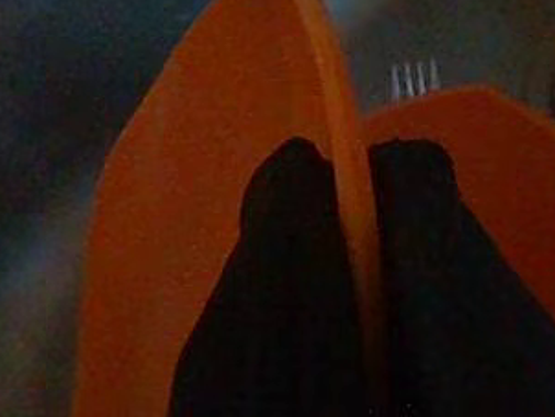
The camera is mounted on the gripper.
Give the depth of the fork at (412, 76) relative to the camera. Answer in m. 0.37
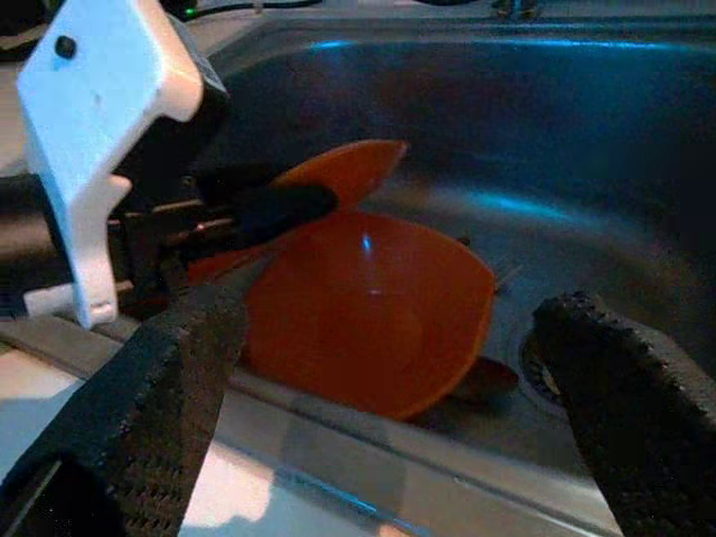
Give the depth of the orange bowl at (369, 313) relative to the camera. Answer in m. 0.40
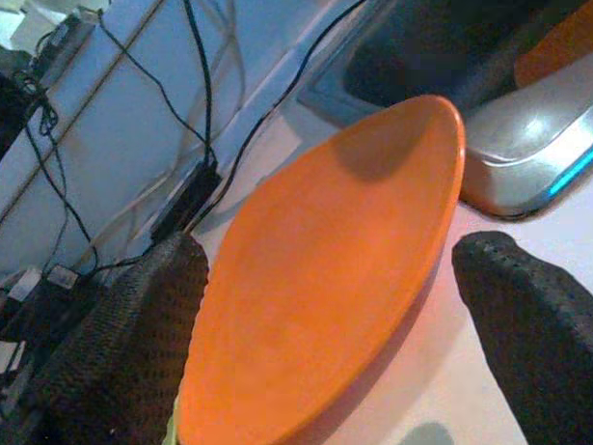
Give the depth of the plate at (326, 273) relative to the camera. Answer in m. 0.23
